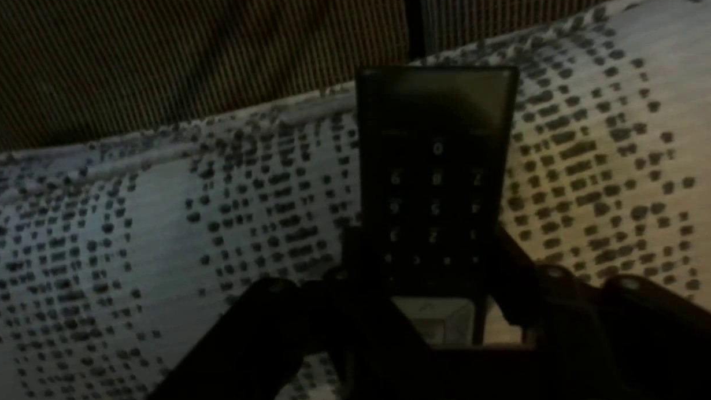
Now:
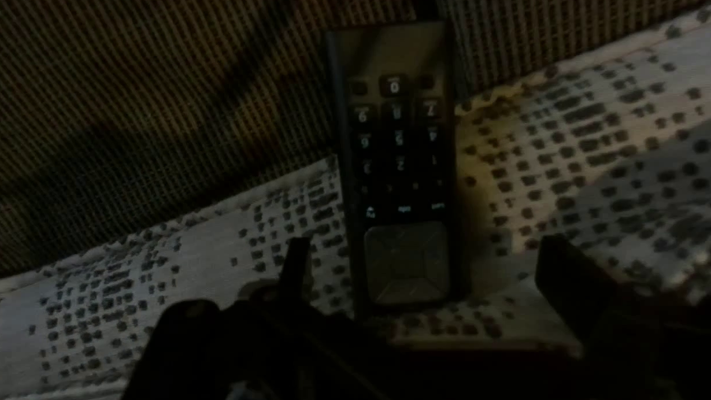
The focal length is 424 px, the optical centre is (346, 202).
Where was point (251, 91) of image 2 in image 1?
[274, 38]
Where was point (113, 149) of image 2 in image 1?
[159, 67]
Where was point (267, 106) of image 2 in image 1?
[284, 52]
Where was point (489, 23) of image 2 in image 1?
[453, 15]
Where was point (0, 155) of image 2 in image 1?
[68, 57]
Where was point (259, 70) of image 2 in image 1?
[283, 23]
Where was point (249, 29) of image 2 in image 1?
out of view
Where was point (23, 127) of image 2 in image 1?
[93, 37]
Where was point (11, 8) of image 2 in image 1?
out of view
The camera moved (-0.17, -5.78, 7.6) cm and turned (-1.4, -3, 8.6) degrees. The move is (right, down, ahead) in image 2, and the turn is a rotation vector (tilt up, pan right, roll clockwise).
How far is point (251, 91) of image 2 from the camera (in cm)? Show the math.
Match in image 1: (274, 38)
Lens distortion: small
Corrected for the turn = (274, 38) rotated by (1.4, 3, -8.6) degrees = (272, 39)
Disparity in y = 39 − 91 = -52 px
Pixels from centre = 39 − 202 = -163 px
Depth = (focal length × move down − pixels from centre × move ahead) ÷ disparity = (424 × (-5.78) − (-163) × 7.6) ÷ (-52) = (-2450.72 − (-1238.8)) ÷ (-52) = -1211.92 ÷ (-52) = 23.3 cm
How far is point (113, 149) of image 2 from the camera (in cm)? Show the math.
Match in image 1: (159, 67)
Lens distortion: small
Corrected for the turn = (159, 67) rotated by (1.4, 3, -8.6) degrees = (165, 86)
Disparity in y = 86 − 149 = -63 px
Pixels from centre = 86 − 202 = -116 px
Depth = (focal length × move down − pixels from centre × move ahead) ÷ disparity = (424 × (-5.78) − (-116) × 7.6) ÷ (-63) = (-2450.72 − (-881.6)) ÷ (-63) = -1569.12 ÷ (-63) = 24.9 cm
